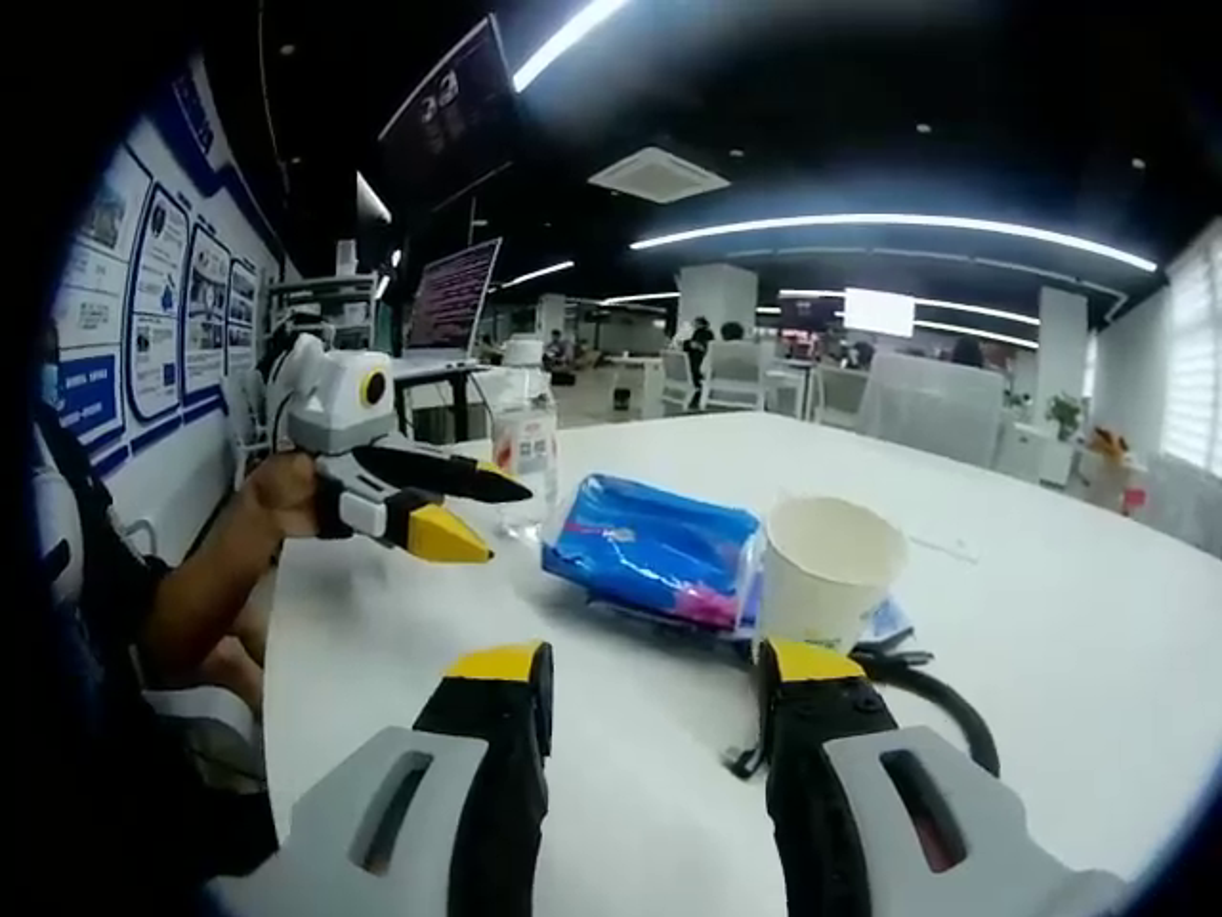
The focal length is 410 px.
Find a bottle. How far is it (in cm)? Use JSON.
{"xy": [524, 405], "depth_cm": 32.3}
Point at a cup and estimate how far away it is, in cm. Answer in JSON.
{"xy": [833, 558], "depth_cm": 18.8}
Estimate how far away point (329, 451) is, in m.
0.17
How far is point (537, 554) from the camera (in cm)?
33.6
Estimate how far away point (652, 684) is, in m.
0.20
